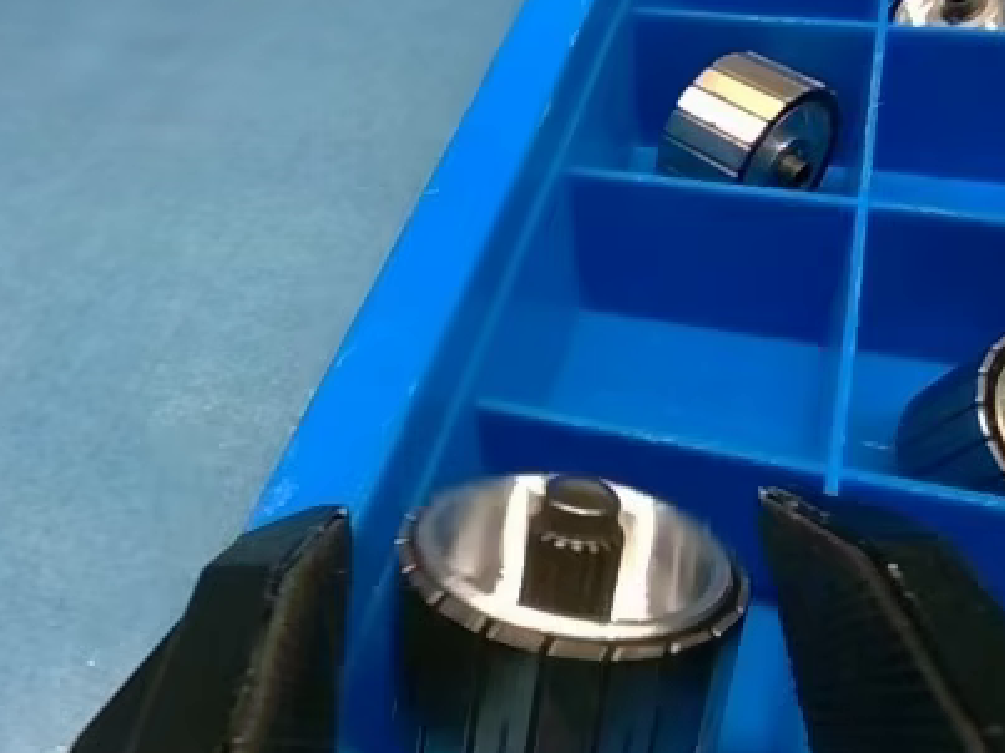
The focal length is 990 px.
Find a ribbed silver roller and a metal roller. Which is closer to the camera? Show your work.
Ribbed silver roller: pixel (572, 609), depth ≈ 9.9 cm
Metal roller: pixel (754, 123), depth ≈ 19.4 cm
Depths: 9.9 < 19.4
Closer: ribbed silver roller
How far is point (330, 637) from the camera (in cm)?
9.1
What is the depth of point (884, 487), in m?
0.142
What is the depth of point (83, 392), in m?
0.228
